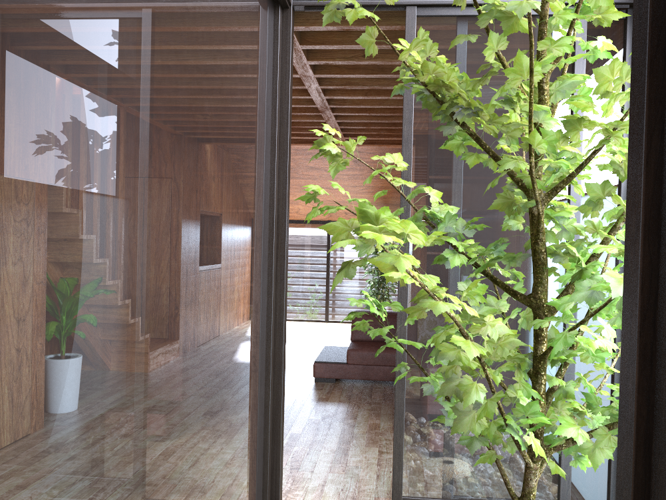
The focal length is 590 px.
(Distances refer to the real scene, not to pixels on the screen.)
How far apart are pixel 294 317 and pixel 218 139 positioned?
24.2ft

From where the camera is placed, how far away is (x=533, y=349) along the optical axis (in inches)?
62.2

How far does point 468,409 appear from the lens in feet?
4.57

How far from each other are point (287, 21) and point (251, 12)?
0.45 meters

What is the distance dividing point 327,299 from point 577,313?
6541 millimetres

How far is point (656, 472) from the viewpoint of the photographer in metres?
0.53

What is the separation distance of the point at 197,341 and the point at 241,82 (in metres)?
0.95

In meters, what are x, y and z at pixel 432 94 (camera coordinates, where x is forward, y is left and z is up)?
(1.66, -0.28, 0.44)

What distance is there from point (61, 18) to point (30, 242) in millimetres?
375

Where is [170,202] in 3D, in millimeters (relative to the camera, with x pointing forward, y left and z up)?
(1465, 401, 118)

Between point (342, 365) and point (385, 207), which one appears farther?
point (342, 365)

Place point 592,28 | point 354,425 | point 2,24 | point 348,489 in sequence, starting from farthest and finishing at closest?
point 354,425 → point 348,489 → point 592,28 → point 2,24

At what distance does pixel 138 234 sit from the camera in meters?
1.29

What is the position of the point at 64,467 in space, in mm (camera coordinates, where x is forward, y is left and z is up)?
(1020, 462, -373)

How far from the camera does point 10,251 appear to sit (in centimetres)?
86

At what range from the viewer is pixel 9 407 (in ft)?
2.86

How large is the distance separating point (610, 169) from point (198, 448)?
5.14 ft

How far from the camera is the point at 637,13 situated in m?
0.58

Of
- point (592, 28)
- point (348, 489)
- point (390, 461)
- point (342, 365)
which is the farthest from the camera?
point (342, 365)

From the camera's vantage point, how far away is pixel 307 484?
2.99m

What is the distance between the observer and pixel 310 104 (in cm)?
462

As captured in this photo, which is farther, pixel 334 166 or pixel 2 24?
pixel 334 166
